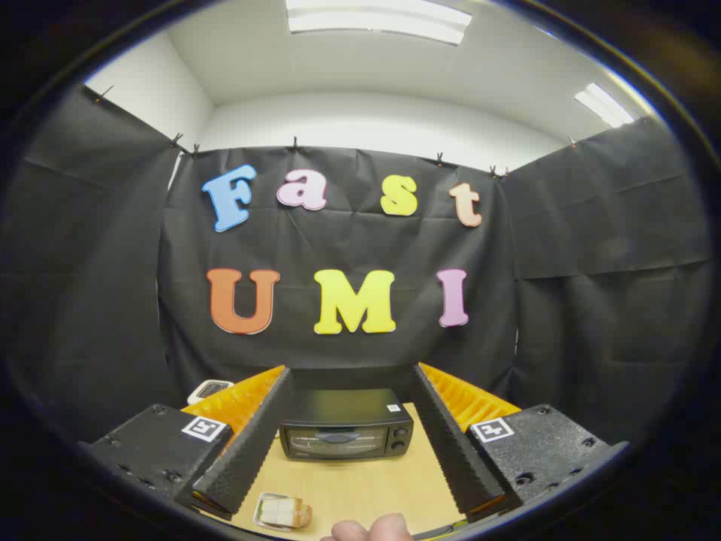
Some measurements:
Give me the range from the camera to the toaster oven at pixel (345, 425). Use mm. Number only.
465
From where this photo was taken, how far away is the point at (413, 212), in mm? Number only.
1120
the depth at the point at (432, 321), in mm? Number only.
1055
does the camera sit more than 2000 mm from the point at (414, 193)
no
what depth is the point at (409, 348) at
Use mm. Number only.
1019
What is the distance between the camera and the point at (224, 209), in mm? Number only.
946
